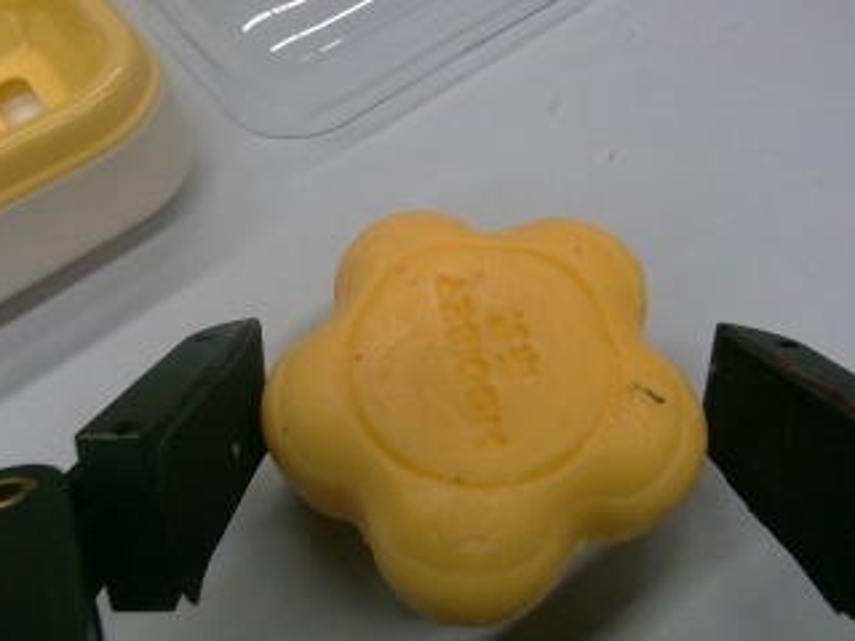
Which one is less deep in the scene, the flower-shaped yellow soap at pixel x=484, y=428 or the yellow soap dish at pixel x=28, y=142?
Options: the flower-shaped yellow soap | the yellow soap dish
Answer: the flower-shaped yellow soap
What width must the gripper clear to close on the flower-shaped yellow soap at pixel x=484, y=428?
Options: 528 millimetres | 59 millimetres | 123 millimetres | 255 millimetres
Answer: 59 millimetres
